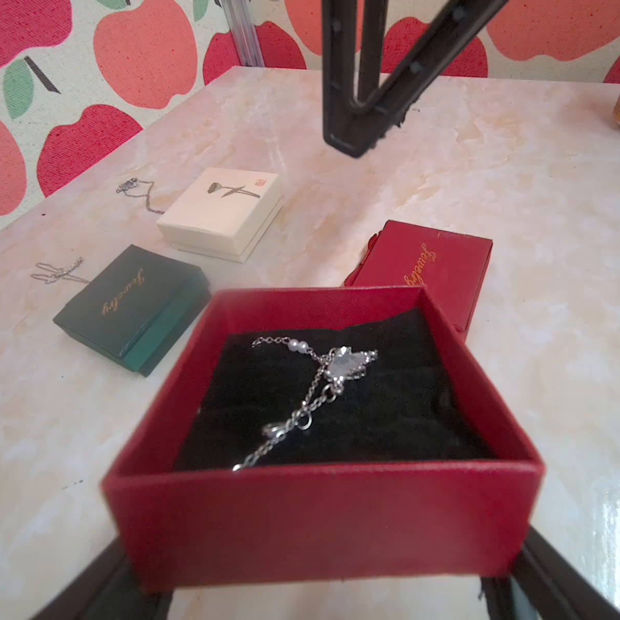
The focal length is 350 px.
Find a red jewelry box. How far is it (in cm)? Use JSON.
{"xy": [203, 548], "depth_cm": 6.0}
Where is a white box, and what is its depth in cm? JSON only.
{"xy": [217, 221], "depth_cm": 30.8}
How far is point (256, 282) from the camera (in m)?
0.305
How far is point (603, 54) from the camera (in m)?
0.446
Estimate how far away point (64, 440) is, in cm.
24.2
